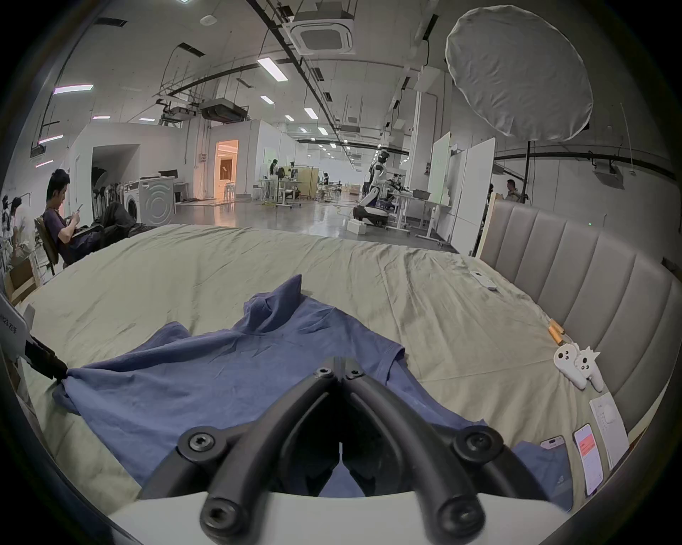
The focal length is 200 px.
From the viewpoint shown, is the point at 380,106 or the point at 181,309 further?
the point at 380,106

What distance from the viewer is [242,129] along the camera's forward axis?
5.35 meters

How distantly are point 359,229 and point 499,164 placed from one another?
8.52m

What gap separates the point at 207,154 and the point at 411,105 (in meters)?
7.31

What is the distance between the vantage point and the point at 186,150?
16.011 ft

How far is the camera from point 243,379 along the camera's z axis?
0.770 ft

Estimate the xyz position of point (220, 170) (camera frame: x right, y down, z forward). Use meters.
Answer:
(-4.468, -3.814, 5.998)

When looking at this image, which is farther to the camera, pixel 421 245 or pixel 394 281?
pixel 421 245

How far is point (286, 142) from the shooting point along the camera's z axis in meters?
6.20

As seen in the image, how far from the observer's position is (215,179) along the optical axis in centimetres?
590.3

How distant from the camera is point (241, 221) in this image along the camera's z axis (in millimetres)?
3568

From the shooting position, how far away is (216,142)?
17.825 feet

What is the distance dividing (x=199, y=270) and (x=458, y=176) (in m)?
3.90

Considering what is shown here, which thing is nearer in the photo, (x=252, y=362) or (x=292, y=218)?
(x=252, y=362)

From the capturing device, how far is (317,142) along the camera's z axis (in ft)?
20.39

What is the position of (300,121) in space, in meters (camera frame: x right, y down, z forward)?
(-1.522, -5.643, 6.052)

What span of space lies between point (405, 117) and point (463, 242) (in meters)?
5.45

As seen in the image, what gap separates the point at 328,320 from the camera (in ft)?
1.25

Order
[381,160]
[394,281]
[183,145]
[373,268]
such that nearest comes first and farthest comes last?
1. [394,281]
2. [373,268]
3. [381,160]
4. [183,145]

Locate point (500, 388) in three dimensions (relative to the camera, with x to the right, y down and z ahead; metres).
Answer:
(0.276, 0.201, 0.237)

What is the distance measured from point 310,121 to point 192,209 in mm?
5123

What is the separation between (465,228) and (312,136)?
6492 millimetres

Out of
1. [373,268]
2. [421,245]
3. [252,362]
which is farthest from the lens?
[421,245]
